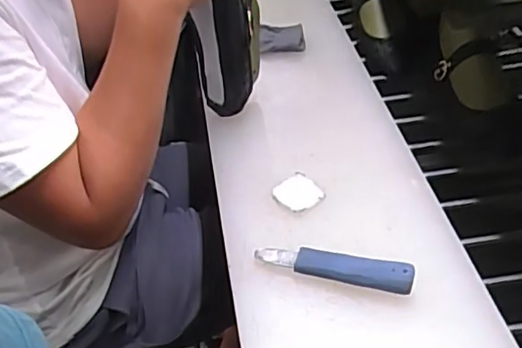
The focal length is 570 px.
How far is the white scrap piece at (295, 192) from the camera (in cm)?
66.7
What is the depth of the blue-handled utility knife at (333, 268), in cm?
57.7
